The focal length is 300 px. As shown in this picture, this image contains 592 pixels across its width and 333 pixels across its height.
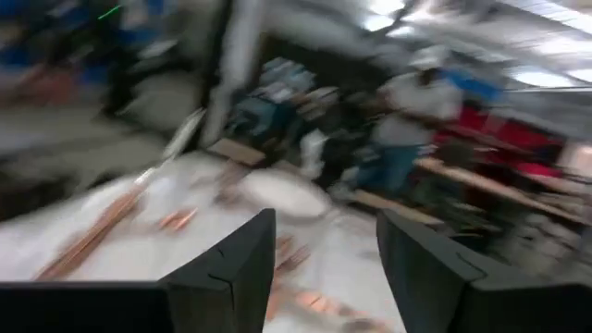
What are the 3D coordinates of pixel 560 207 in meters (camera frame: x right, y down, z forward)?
(2.619, 0.399, 2.937)

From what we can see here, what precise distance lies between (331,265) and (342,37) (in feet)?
12.436

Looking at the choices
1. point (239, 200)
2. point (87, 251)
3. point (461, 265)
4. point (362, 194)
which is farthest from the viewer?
point (362, 194)

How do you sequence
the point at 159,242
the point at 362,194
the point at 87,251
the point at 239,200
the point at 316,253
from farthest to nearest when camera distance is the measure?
the point at 362,194
the point at 239,200
the point at 316,253
the point at 159,242
the point at 87,251

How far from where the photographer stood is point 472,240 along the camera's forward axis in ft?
8.094

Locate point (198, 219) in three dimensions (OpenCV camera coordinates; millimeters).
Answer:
(-164, 87, 499)

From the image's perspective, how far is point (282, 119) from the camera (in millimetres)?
2815

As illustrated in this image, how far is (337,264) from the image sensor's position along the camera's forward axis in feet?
1.700

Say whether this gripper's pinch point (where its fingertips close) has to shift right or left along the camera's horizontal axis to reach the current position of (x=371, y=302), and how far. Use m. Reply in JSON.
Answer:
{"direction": "right", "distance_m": 0.102}

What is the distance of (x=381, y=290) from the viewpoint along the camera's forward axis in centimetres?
48.5

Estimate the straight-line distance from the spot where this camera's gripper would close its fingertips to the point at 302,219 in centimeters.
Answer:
50.8

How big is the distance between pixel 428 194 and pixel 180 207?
3372 mm

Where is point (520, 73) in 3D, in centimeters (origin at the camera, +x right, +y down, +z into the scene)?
(262.9, -110.5, 347.3)

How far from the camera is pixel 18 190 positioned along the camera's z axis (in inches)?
14.21

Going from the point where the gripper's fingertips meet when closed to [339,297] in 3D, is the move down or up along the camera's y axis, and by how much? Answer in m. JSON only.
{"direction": "down", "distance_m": 0.171}

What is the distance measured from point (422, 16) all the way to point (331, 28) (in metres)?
1.096

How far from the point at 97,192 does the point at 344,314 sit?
1.367 ft

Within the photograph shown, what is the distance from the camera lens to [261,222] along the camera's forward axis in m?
0.091

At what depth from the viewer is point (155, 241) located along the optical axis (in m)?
0.413

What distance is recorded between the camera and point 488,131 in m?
3.606

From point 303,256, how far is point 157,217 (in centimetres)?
24.4

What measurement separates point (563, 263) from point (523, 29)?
8.435 ft

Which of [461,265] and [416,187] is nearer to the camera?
[461,265]

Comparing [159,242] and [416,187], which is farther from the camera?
[416,187]

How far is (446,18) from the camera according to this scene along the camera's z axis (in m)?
3.532

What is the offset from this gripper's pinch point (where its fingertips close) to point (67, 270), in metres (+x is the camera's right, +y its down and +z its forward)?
(-0.256, 0.092, 0.208)

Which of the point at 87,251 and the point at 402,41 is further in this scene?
the point at 402,41
